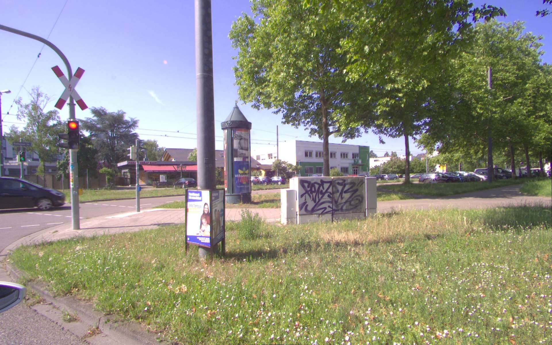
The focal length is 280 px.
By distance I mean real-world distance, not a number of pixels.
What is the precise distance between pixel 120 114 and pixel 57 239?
225 feet

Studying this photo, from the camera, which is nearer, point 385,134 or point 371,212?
point 371,212

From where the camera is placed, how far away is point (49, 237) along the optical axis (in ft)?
24.2

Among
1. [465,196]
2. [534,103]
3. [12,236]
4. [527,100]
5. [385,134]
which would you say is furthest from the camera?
[534,103]

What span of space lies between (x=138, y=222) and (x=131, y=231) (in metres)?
2.02

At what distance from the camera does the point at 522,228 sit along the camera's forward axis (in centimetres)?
692

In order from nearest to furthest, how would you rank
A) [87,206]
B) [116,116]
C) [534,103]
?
[87,206] < [534,103] < [116,116]

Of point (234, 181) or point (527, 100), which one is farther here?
point (527, 100)

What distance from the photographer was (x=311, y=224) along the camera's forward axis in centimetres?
767

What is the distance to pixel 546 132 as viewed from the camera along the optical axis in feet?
85.1

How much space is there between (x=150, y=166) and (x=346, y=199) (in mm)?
43083

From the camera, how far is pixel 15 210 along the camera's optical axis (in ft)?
43.1

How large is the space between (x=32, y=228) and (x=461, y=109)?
26881 mm

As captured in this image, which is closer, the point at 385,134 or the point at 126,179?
the point at 385,134

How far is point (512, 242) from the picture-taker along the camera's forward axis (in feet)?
17.5

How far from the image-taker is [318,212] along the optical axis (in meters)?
8.65

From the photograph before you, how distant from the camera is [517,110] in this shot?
2667 centimetres

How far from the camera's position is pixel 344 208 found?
352 inches

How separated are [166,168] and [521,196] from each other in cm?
4389

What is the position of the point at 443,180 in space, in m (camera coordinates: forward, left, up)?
(29.35, -17.38, -0.30)

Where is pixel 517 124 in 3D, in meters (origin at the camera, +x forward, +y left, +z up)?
(26.76, -22.91, 4.87)

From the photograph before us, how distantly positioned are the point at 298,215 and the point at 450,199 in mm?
11341

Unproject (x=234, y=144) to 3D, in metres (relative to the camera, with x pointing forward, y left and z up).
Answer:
(15.29, 2.28, 1.75)
